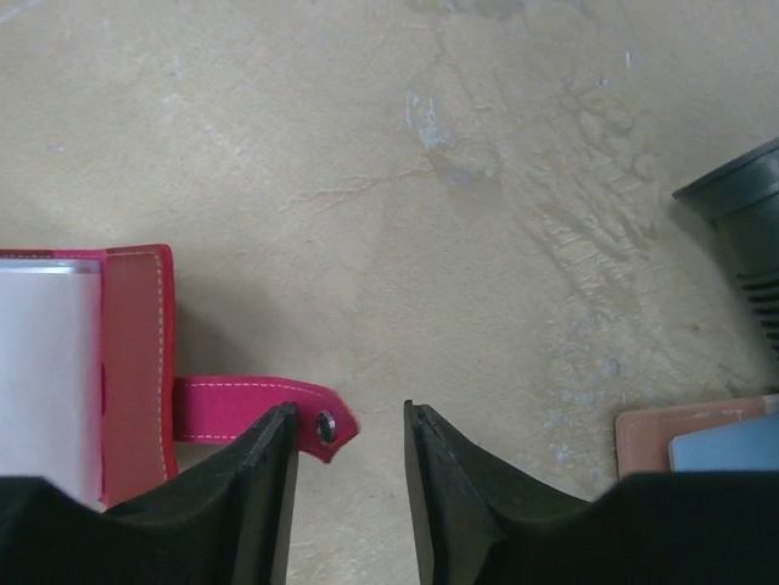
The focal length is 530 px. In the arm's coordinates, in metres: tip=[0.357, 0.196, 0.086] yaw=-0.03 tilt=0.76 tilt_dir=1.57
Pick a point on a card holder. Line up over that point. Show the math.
Card holder: pixel (164, 408)
Going straight down, the gripper lands at: (351, 420)
Gap right in the image ≈ -0.060 m
Gap up in the image ≈ 0.001 m
Image right, in the arm's axes = (cos(yaw), sin(yaw)) = (cos(-0.03), sin(-0.03)) = (1.000, -0.030)
Image up, in the arm's axes = (-sin(yaw), cos(yaw)) = (0.030, 1.000)
Move = gap right · image right + gap up · image up = -0.060 · (1.000, -0.030) + 0.001 · (0.030, 1.000) = (-0.060, 0.003) m
Goal = tip + move = (0.357, 0.196) + (-0.060, 0.003) = (0.297, 0.199) m
Length of the move = √((-0.060)² + 0.003²) = 0.060 m
Lined up before moving (within 0.02 m)? 0.060 ≥ 0.02, so no
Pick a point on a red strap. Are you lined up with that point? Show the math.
Red strap: pixel (222, 402)
Going straight down, the gripper lands at: (351, 420)
Gap right in the image ≈ -0.041 m
Gap up in the image ≈ 0.003 m
Image right, in the arm's axes = (cos(yaw), sin(yaw)) = (cos(-0.03), sin(-0.03)) = (1.000, -0.030)
Image up, in the arm's axes = (-sin(yaw), cos(yaw)) = (0.030, 1.000)
Move = gap right · image right + gap up · image up = -0.041 · (1.000, -0.030) + 0.003 · (0.030, 1.000) = (-0.041, 0.004) m
Goal = tip + move = (0.357, 0.196) + (-0.041, 0.004) = (0.316, 0.200) m
Length of the move = √((-0.041)² + 0.004²) = 0.041 m
Lined up (within 0.02 m)? 0.041 ≥ 0.02, so no
